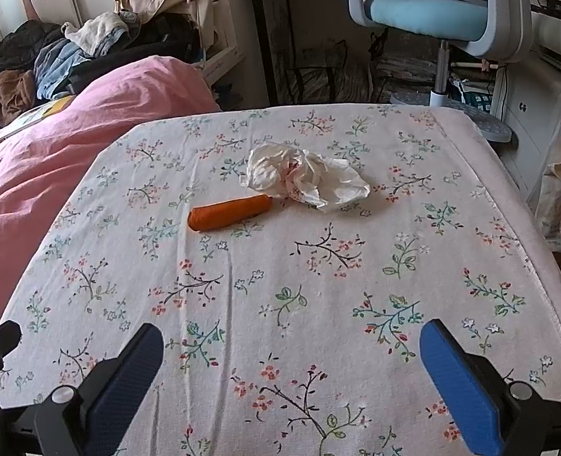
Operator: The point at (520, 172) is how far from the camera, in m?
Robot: 0.741
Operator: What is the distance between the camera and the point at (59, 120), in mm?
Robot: 454
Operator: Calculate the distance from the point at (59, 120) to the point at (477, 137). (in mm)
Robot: 643
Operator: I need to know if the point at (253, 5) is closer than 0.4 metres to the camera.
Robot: No.
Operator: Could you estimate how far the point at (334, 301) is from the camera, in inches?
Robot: 8.3
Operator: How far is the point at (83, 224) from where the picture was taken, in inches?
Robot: 12.1
